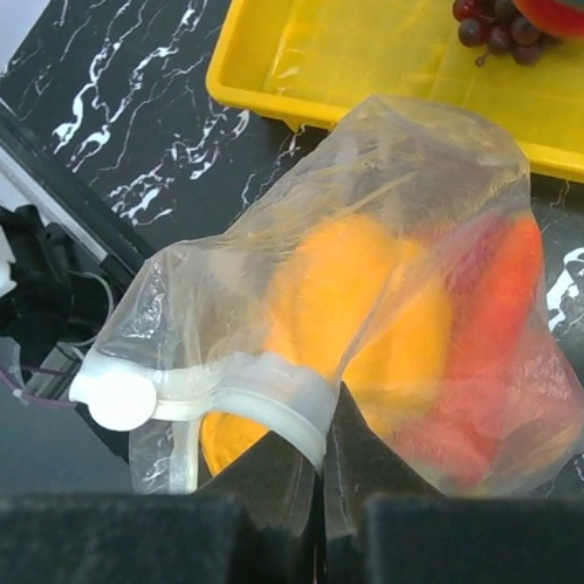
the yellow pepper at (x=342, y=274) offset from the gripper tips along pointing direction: 2 centimeters
